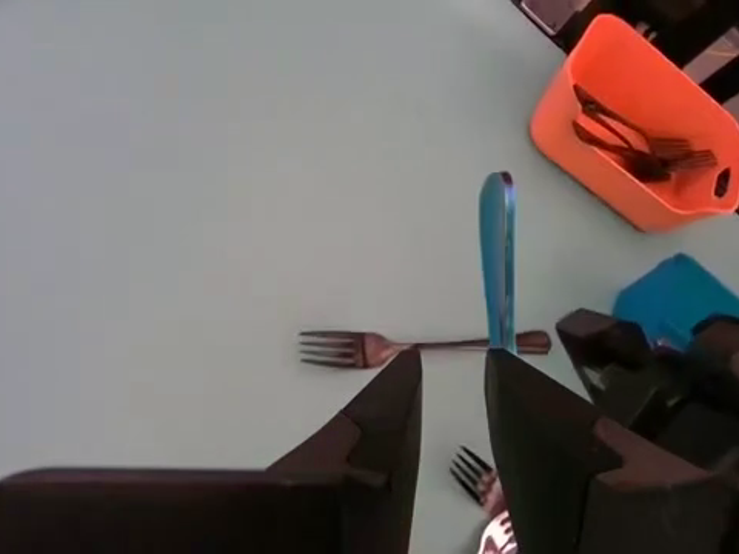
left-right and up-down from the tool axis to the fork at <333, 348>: Left 6 cm / down 10 cm.
